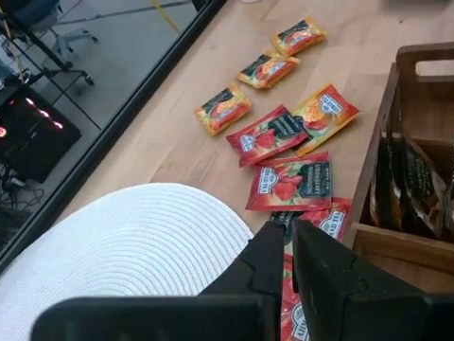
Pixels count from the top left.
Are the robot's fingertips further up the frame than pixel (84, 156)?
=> No.
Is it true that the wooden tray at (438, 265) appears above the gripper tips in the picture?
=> No.
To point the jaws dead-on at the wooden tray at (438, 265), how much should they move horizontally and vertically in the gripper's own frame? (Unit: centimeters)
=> You'd move 10.6 cm right and 6.5 cm down.
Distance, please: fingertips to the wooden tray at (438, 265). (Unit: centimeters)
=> I'd put it at 14.1 cm.
